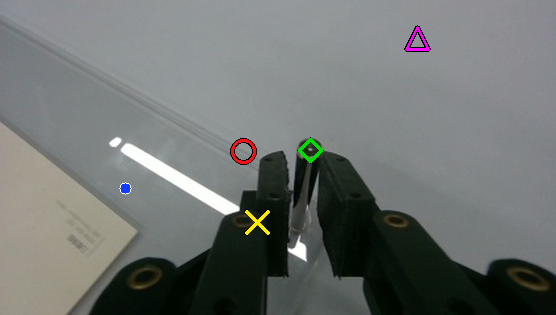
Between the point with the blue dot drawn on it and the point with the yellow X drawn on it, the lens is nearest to the point with the yellow X drawn on it.
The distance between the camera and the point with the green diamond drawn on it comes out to 8.4cm.
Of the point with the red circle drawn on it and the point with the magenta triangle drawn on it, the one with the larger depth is the point with the magenta triangle drawn on it.
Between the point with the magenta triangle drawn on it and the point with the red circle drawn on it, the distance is 13.1cm.
